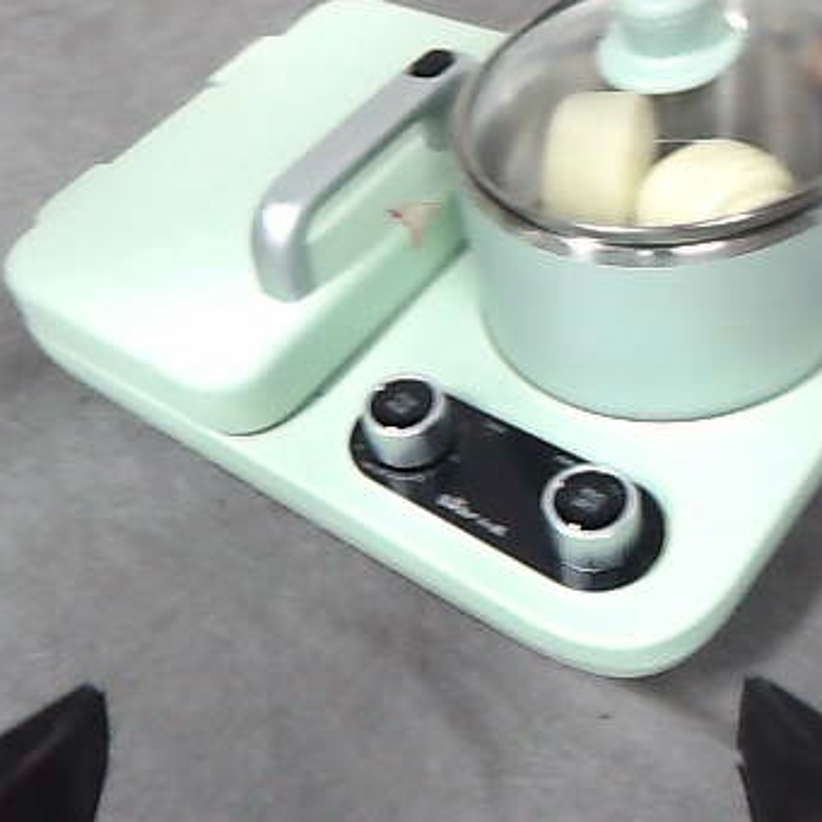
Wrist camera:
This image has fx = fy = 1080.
<question>Sideways and up-down adjustment to point the claw at the smooth bun at (x=599, y=153)? Give it in millimetres. Just the number. Positive means right and down.</question>
<answer>(+67, -30)</answer>
<question>Is the rounder bun at (x=717, y=184) beyond where the jaws end up after a 500 mm advance along their pointing direction? True or false?</question>
<answer>false</answer>
<question>Along the tool's pointing axis, how far past the tip is the smooth bun at (x=599, y=153)? Give it in millimetres. Just the number.</question>
<answer>325</answer>
<question>Is the rounder bun at (x=717, y=184) leftwards compared to the claw? True or false?</question>
<answer>false</answer>
